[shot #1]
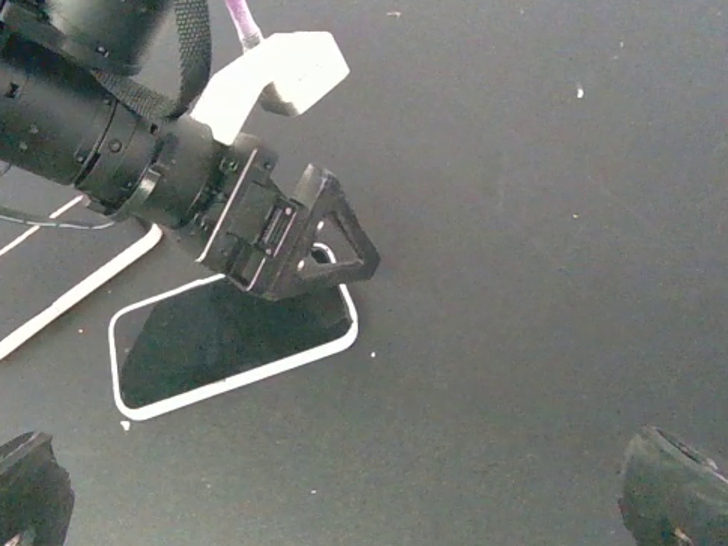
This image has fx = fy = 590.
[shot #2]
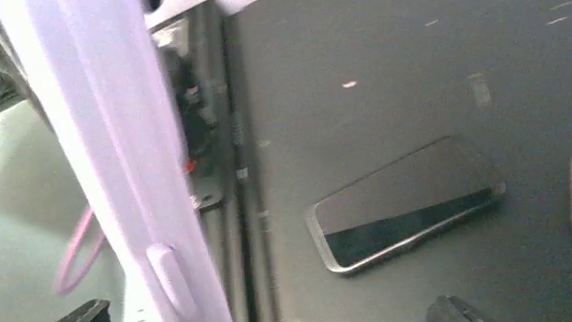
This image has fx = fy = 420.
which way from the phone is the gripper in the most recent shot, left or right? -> Left.
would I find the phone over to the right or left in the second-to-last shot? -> Left.
